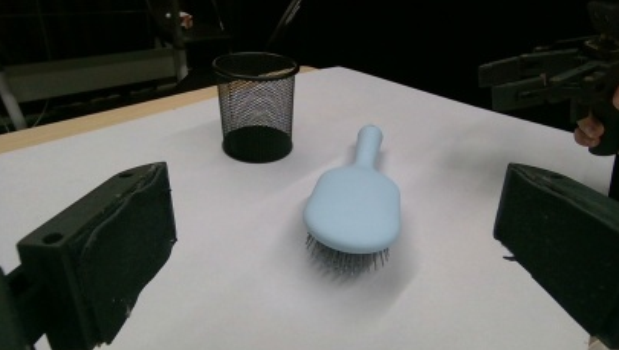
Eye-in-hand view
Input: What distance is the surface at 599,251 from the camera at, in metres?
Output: Depth: 0.066 m.
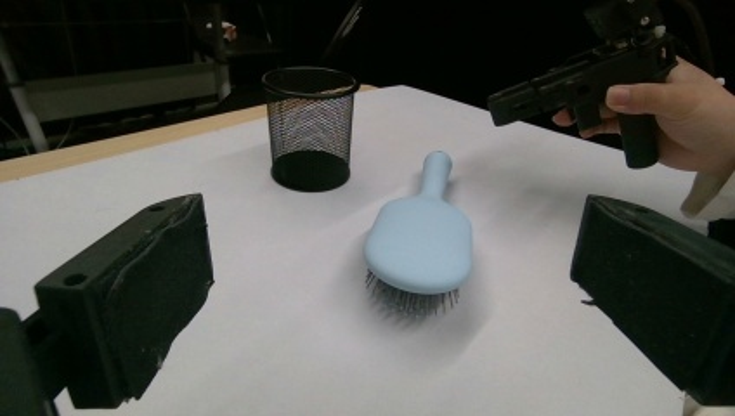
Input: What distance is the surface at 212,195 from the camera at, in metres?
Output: Depth: 0.353 m.
